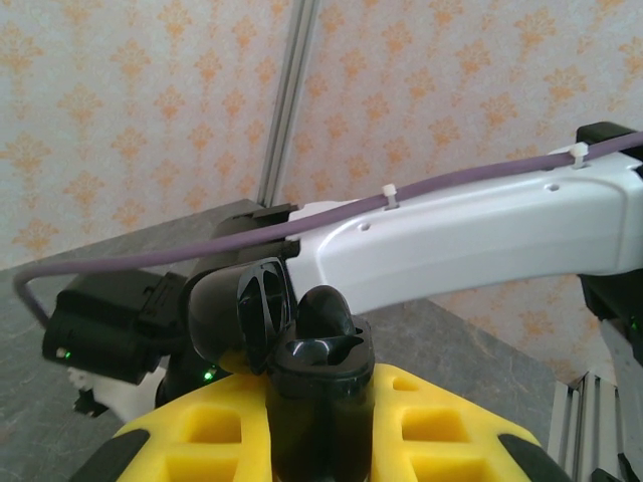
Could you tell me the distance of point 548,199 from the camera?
18.8cm

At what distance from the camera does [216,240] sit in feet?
0.683

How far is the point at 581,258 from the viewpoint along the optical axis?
0.196m

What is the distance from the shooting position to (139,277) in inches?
9.95

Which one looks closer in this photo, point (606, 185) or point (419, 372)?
point (606, 185)

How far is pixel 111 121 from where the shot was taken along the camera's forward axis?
58.0 cm

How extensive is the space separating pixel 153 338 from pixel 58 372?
0.280 m

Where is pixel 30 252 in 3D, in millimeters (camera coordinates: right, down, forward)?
(-416, 15, 569)

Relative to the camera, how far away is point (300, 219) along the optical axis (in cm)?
21.6

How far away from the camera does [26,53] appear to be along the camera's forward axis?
0.464 meters

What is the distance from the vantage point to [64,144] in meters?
0.542

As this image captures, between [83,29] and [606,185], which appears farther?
[83,29]

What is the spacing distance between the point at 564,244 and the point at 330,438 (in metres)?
0.179

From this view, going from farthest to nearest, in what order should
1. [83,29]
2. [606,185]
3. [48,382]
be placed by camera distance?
[83,29], [48,382], [606,185]

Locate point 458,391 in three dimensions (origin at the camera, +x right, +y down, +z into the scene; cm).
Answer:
(20.0, 21.1, 55.5)

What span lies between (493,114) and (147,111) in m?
0.559

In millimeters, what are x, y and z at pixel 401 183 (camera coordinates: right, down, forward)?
(165, -114, 768)

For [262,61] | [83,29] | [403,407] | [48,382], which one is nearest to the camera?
[403,407]

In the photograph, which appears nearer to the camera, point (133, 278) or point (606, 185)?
point (606, 185)

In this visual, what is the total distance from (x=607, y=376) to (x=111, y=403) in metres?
0.740

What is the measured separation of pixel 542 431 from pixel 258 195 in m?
0.712

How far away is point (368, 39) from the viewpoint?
0.725 m
